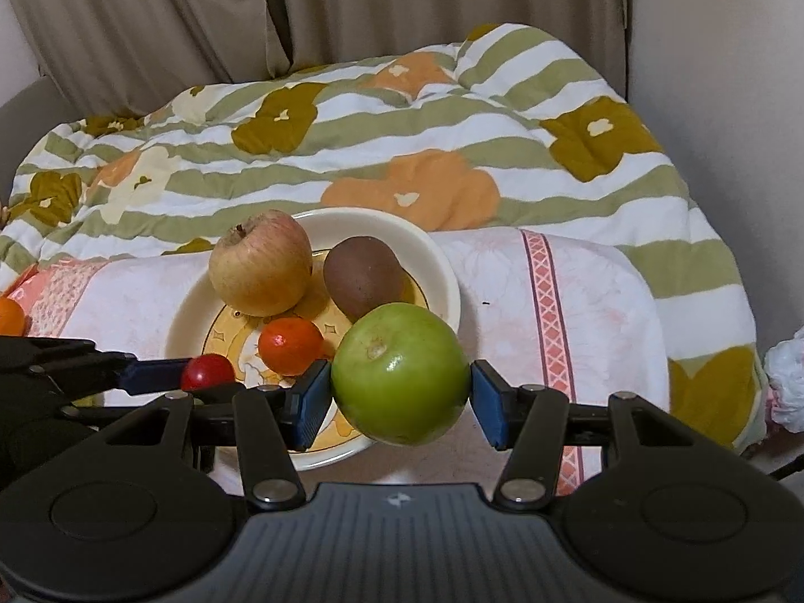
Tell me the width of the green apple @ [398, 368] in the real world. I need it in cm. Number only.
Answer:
4.4
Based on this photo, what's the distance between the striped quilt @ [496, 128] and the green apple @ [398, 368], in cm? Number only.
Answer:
66.2
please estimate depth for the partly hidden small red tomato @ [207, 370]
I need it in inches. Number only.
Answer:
8.1
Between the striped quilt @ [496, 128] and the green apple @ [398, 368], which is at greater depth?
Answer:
striped quilt
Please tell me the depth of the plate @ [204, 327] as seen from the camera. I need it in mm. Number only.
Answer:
291
